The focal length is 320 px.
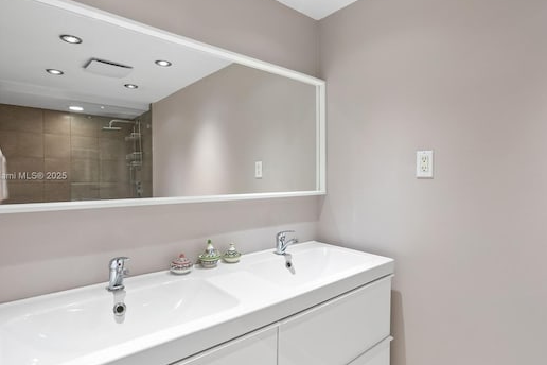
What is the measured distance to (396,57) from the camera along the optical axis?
1.59m

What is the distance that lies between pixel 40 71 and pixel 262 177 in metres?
1.02

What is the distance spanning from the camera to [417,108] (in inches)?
60.0

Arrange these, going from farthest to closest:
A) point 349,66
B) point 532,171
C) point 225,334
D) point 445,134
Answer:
1. point 349,66
2. point 445,134
3. point 532,171
4. point 225,334

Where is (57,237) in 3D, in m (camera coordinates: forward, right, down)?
(1.10, -0.75, 0.19)

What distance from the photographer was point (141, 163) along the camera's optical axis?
1.28 meters

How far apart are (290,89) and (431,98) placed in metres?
0.74

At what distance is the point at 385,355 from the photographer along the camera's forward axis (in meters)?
1.53

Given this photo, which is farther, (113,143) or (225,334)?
(113,143)

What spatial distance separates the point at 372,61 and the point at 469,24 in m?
0.46

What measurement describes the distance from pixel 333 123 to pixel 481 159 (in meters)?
0.81

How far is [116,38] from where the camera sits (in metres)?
1.19

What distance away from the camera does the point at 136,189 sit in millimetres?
1264

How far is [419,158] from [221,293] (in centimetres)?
109

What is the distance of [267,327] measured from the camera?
1.02m

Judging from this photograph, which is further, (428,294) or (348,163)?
(348,163)

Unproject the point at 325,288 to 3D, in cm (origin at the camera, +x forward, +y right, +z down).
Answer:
(121, 20, 40)

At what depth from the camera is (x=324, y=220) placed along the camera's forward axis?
1.98 metres

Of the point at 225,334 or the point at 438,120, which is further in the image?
the point at 438,120

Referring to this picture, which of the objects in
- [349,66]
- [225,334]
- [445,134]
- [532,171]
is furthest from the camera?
[349,66]

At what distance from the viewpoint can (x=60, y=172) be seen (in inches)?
43.1

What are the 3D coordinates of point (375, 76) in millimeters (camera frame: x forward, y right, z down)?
(1684, 543, -562)

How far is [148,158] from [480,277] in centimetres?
147
